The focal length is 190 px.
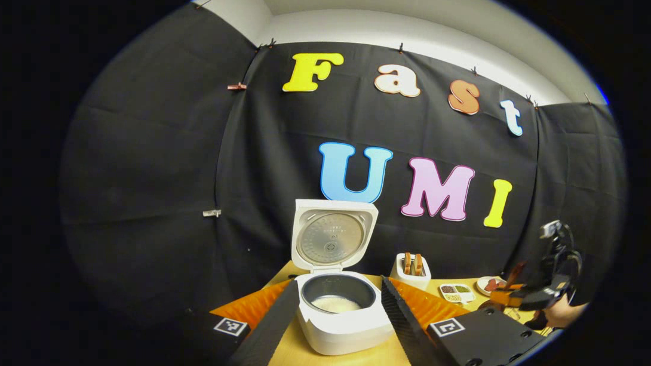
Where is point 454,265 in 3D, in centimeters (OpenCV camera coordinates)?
(69.7, 50.1, 76.5)

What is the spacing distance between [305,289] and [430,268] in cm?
70.7

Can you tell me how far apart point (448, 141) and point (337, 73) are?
67.5cm

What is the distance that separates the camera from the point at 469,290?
0.534 metres

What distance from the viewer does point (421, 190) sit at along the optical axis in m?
0.799

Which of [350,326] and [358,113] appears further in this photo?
[358,113]

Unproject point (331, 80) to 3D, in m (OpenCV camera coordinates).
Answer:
(0.020, -0.594, 0.842)

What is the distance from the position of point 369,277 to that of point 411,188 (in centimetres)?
52.3

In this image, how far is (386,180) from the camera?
0.834 metres

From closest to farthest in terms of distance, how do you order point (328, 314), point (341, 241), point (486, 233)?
1. point (328, 314)
2. point (341, 241)
3. point (486, 233)

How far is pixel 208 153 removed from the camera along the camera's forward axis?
0.789 metres

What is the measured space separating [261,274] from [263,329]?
1.072 metres

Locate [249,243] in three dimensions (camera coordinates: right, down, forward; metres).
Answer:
(-0.413, 0.361, 0.925)

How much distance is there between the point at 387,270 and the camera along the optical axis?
838 millimetres

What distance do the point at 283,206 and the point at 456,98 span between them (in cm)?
110.0

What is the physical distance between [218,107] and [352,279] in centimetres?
103.1

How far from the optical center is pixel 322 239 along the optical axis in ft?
1.717

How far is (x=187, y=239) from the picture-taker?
0.676 m

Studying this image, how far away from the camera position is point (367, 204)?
1.679 ft

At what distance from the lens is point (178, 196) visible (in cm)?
63.3

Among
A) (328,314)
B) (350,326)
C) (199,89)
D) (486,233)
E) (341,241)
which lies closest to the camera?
(350,326)

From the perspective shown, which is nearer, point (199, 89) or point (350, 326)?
point (350, 326)
